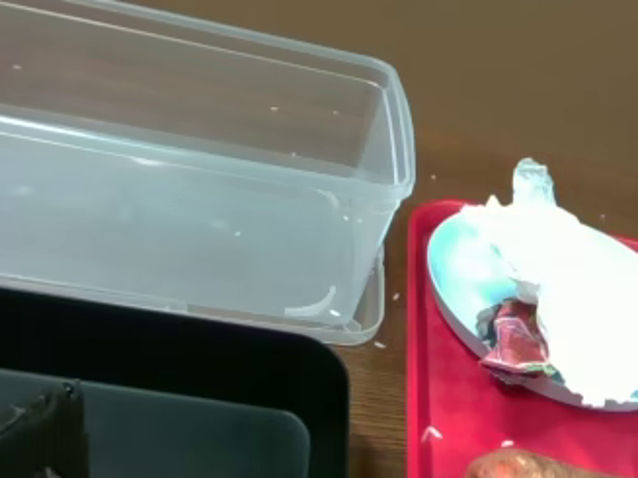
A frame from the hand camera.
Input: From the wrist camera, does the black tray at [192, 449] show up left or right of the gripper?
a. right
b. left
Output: b. left
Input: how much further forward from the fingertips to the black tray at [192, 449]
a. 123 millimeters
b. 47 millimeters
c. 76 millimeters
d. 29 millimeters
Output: a. 123 millimeters
